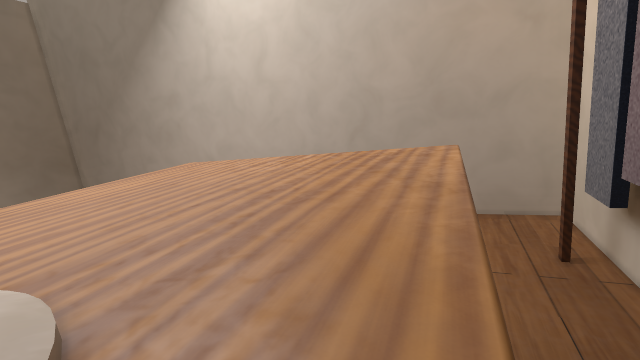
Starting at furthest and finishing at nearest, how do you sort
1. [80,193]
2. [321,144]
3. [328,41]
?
[321,144]
[328,41]
[80,193]

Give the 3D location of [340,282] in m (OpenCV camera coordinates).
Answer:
(0.017, 0.086, 0.246)

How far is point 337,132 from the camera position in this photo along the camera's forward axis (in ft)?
8.91

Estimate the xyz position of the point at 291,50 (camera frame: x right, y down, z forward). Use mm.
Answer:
(-262, -1191, 2698)

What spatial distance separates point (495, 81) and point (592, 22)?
22.48 inches

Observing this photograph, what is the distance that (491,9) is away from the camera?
2.06m

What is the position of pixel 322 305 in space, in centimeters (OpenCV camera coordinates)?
(0.2, 9.4, 21.9)

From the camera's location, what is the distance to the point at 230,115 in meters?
3.13

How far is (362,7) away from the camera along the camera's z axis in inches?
93.65

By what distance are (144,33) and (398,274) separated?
13.390 ft

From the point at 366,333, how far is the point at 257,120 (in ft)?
9.83

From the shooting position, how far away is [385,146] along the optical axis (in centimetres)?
257.7

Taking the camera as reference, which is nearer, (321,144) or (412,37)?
(412,37)

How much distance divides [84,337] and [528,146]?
8.615 ft

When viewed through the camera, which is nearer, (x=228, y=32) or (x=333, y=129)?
(x=333, y=129)

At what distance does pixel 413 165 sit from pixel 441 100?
6.211 feet

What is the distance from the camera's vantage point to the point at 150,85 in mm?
3473

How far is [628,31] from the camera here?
112.0cm

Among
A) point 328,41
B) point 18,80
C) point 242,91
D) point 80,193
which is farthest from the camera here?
point 18,80

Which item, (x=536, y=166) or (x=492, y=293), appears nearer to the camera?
(x=492, y=293)

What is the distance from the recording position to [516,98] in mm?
2128

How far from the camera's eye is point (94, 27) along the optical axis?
3600mm

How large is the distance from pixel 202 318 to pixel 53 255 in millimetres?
316
